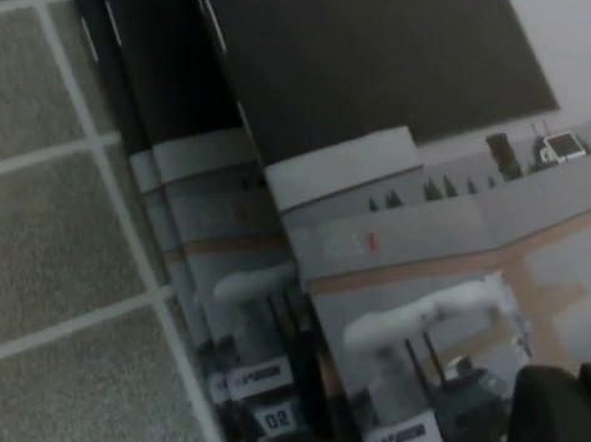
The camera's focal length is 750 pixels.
Find out if the spot at (x=233, y=337) is farther than 200 mm from the camera
Write 1 for yes and 0 for no.
Answer:
0
Could you estimate how far the spot at (x=6, y=187) is from the camera? No need to be exact.
Answer:
about 126 mm
From where this photo was taken, how far away is the spot at (x=17, y=216)? No need to be exact.
Answer:
about 125 mm
Where along the depth axis is the spot at (x=104, y=379), counting from the camera? No need to be exact.
Answer:
about 121 mm
Tell me how far it is between the spot at (x=17, y=216) and the spot at (x=83, y=186). No need to be exact.
Answer:
about 12 mm
Please report the distance between the lens and the spot at (x=114, y=151). No need to be exact.
Answer:
about 134 mm
